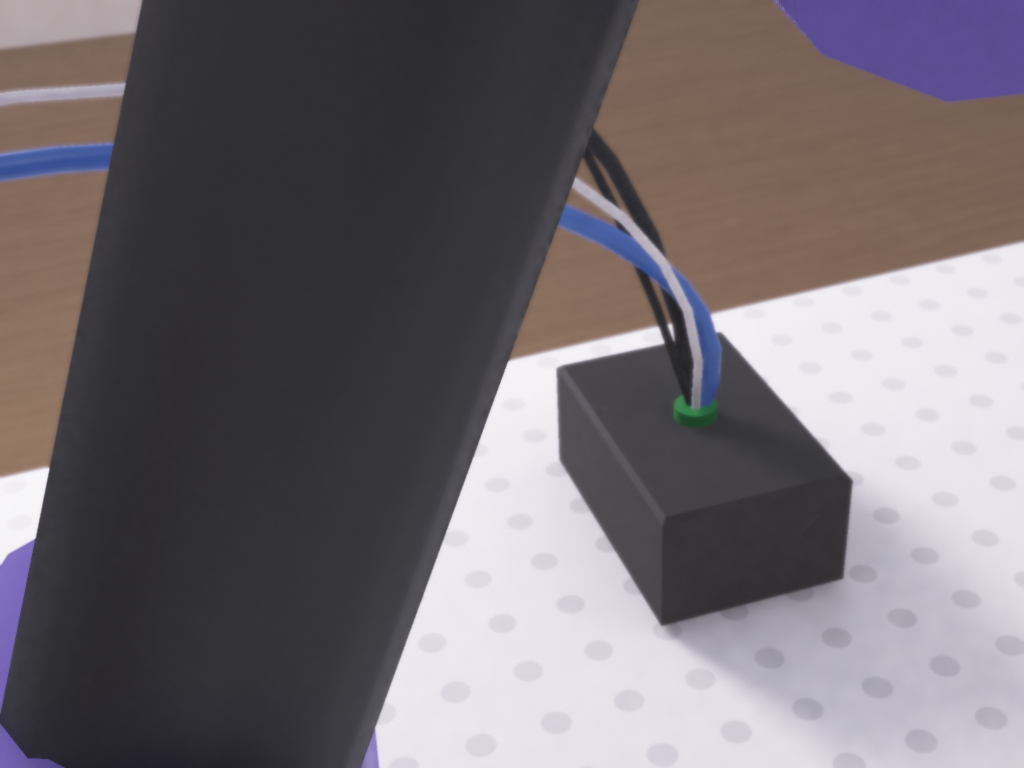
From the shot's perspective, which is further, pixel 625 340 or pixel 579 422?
pixel 625 340

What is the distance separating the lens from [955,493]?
0.583 m

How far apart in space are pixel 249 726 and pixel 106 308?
0.233ft

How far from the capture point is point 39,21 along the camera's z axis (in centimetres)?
290.9

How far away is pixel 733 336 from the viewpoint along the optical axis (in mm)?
688

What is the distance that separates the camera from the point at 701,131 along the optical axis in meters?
2.443

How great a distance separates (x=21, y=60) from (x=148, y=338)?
9.365 ft

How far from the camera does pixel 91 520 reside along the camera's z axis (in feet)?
0.749

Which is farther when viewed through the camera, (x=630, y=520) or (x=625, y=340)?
(x=625, y=340)

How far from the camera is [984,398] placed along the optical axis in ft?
2.091

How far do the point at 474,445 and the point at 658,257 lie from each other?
24.4 centimetres

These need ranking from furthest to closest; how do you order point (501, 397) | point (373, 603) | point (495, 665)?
point (501, 397)
point (495, 665)
point (373, 603)

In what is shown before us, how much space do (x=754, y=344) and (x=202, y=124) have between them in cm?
50.9

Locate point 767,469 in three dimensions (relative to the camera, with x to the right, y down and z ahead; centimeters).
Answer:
(8.8, 3.0, 52.1)

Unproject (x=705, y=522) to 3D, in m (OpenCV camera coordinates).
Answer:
(0.065, 0.046, 0.506)

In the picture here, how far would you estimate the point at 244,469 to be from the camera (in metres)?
0.214

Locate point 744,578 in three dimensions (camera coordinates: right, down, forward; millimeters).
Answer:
(81, 68, 525)

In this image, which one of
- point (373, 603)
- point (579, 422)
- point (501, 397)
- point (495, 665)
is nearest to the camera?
point (373, 603)

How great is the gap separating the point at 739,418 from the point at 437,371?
1.138 feet

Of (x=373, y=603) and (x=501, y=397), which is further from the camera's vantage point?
(x=501, y=397)

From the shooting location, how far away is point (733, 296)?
6.527 feet

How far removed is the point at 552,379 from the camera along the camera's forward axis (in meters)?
0.665

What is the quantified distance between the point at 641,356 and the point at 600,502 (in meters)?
0.062
